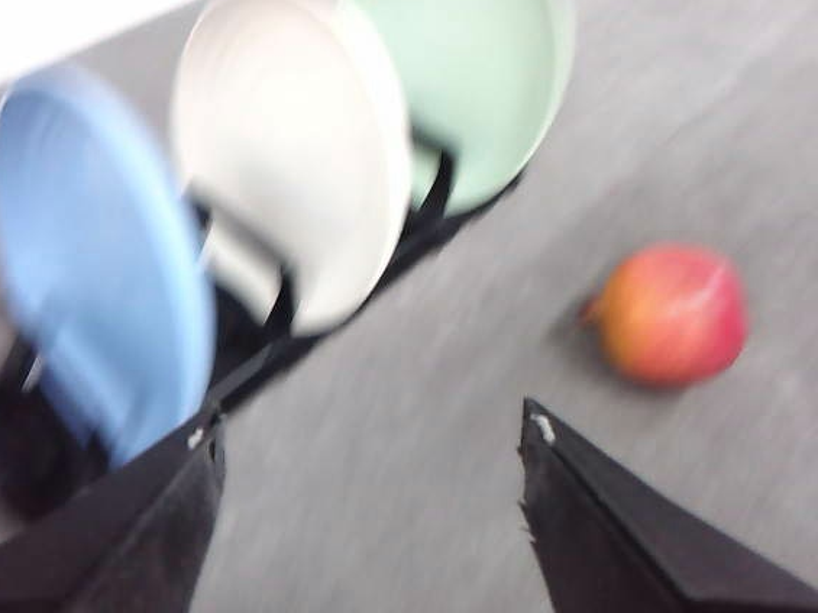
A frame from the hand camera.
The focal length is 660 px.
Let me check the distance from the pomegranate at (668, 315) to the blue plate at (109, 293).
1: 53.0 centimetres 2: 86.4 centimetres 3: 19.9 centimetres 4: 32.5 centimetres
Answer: 4: 32.5 centimetres
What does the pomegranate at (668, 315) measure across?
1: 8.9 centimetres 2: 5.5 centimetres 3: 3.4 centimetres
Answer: 1: 8.9 centimetres
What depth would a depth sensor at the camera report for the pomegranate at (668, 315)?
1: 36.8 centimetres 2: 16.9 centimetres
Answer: 1: 36.8 centimetres
